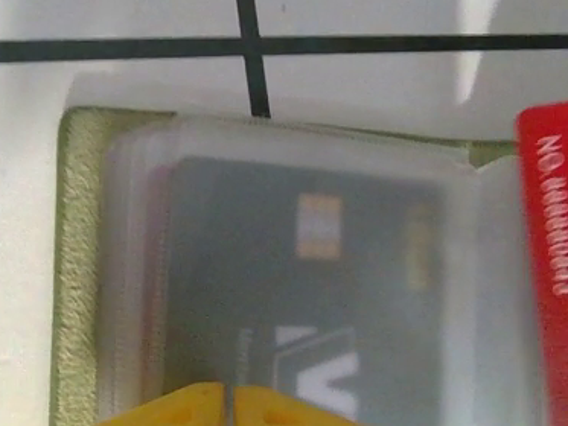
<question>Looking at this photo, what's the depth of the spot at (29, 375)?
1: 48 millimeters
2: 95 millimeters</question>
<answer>2</answer>
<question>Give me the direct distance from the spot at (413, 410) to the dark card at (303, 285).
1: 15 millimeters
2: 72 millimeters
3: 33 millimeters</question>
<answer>3</answer>
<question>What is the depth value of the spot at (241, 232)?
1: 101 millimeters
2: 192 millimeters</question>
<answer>1</answer>
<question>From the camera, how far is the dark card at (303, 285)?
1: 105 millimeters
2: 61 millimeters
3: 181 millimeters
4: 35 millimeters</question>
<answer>1</answer>
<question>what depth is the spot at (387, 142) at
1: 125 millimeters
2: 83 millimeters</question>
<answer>1</answer>
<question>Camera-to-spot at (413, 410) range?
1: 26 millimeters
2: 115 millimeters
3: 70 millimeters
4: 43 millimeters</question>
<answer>2</answer>
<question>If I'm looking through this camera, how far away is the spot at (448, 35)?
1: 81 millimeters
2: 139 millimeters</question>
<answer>2</answer>
